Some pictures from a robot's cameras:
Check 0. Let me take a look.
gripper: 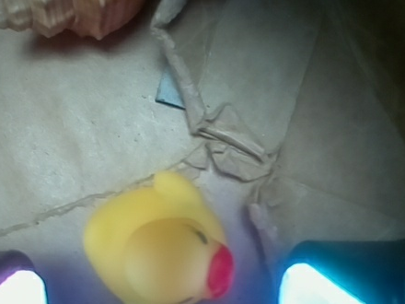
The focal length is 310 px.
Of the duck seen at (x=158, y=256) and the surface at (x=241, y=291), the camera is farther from the surface at (x=241, y=291).
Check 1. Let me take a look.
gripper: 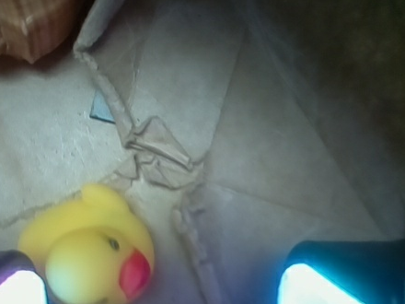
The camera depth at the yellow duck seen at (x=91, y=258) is 0.060 m.
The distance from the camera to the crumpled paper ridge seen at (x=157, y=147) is 0.090 m.
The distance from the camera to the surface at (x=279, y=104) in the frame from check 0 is 0.090 m.
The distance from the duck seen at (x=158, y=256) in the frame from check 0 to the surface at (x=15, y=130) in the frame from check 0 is 0.056 m.
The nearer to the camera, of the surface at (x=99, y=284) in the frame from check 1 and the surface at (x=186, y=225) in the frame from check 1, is the surface at (x=99, y=284) in the frame from check 1.
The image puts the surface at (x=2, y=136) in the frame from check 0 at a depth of 0.078 m.
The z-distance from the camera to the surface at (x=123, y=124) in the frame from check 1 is 0.088 m.
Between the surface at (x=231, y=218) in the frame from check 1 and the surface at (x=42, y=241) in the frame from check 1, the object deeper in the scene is the surface at (x=231, y=218) in the frame from check 1.
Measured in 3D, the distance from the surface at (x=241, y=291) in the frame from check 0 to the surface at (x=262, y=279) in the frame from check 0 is 0.007 m.
